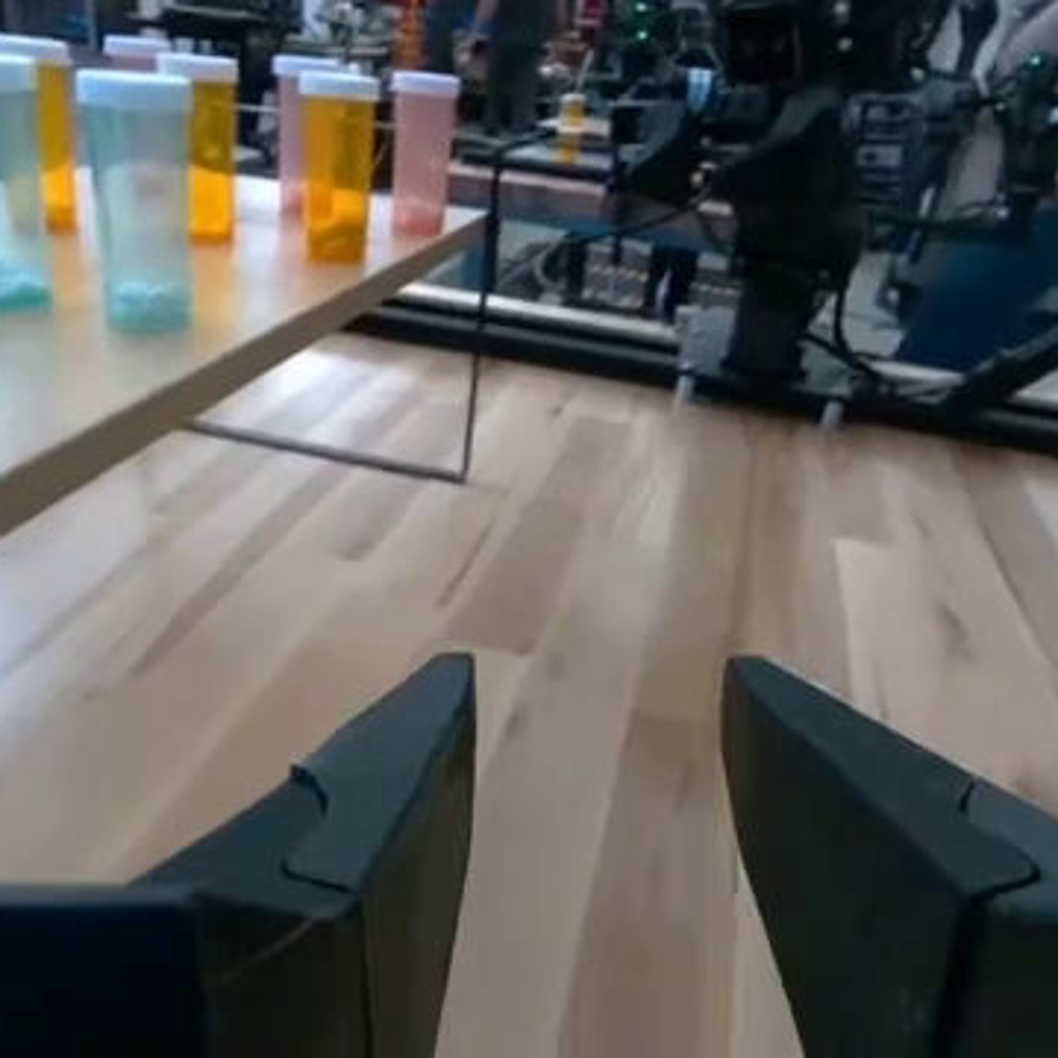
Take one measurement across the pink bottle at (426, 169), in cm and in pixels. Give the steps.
True size ≈ 6.1 cm
Endpoints: (426, 74), (426, 233)
Size in pixels = 233 - 74 = 159 px
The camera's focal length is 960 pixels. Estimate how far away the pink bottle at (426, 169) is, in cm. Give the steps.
Distance = focal length × true size / size in pixels = 960 × 6.1 / 159 = 36.8 cm
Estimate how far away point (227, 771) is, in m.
0.315
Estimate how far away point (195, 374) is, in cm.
23.0
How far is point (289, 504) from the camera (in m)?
0.488
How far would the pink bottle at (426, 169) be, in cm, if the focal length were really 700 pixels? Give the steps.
Distance = focal length × true size / size in pixels = 700 × 6.1 / 159 = 26.9 cm
